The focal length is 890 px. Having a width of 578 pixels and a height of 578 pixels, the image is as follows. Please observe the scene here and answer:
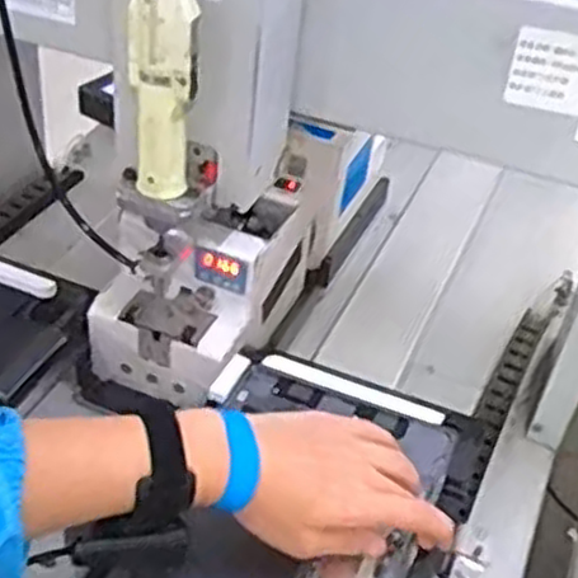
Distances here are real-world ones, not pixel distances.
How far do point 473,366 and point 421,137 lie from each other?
27.2 centimetres

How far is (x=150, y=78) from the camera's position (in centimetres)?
56.4

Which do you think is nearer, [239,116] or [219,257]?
[239,116]

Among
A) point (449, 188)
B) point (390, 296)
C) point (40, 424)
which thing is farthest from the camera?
point (449, 188)

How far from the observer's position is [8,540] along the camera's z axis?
1.281ft

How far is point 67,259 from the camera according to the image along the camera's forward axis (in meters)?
0.861

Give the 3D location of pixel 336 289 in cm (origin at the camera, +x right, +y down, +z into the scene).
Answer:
(4.6, 0.1, 90.0)

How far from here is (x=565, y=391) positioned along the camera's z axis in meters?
0.738

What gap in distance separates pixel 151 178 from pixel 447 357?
0.370 metres

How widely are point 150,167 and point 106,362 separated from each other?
19.2cm

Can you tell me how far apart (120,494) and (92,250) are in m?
0.444

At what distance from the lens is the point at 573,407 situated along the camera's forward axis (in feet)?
2.455

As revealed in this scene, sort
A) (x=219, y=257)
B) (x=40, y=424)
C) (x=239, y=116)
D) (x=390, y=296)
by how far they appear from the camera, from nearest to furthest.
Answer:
(x=40, y=424)
(x=239, y=116)
(x=219, y=257)
(x=390, y=296)

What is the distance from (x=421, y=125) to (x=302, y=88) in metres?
0.089

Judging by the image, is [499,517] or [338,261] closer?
[499,517]

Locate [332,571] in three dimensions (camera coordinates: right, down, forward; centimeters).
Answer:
(2.7, 17.7, 54.8)

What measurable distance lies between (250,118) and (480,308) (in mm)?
385

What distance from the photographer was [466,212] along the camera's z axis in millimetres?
1014

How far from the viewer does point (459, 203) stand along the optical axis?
1025 mm

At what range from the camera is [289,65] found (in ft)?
2.072

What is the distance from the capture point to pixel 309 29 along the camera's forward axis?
2.091ft

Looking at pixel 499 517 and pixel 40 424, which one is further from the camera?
pixel 499 517

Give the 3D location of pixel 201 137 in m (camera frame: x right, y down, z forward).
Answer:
(-0.061, -0.103, 0.619)
